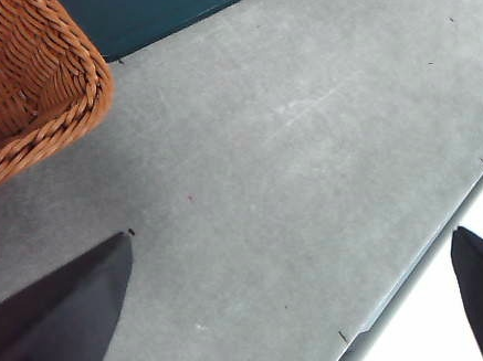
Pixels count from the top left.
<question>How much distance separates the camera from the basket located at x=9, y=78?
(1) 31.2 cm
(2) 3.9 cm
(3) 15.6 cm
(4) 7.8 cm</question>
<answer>1</answer>
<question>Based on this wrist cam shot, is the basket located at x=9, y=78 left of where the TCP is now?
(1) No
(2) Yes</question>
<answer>2</answer>
